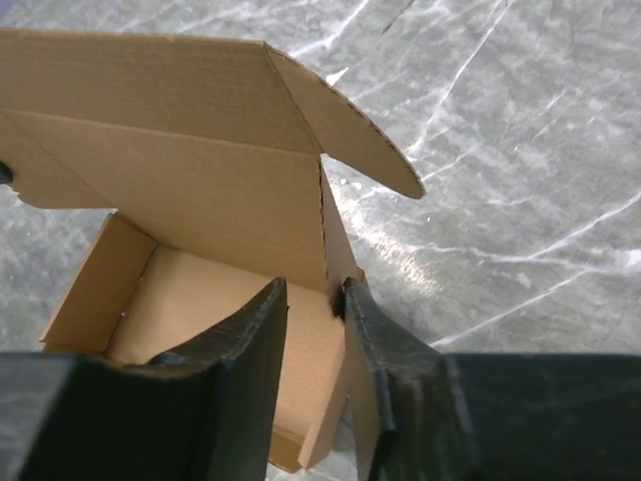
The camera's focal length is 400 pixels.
I'd like the distance from the camera to pixel (552, 268). Give it in cm. Format: JSON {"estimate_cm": 21.9}
Find the depth of pixel (239, 212). Give it in cm. Format: JSON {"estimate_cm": 18.9}
How far does pixel (239, 212) sit from pixel (552, 268)? Give it in cm. Format: JSON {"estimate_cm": 17.3}
Less than 10 centimeters from the camera: is that where pixel (478, 174) is? Format: JSON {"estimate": false}
Is pixel (326, 422) nearer to the camera than pixel (488, 182), or the other way round? Format: JSON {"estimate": "pixel (326, 422)"}
What's the camera depth reading for pixel (396, 99)? Give it in cm. Format: JSON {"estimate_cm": 28.5}
What's the length of the vector from pixel (326, 422) to pixel (478, 174)? Give it in cm. Format: JSON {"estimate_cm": 17.1}
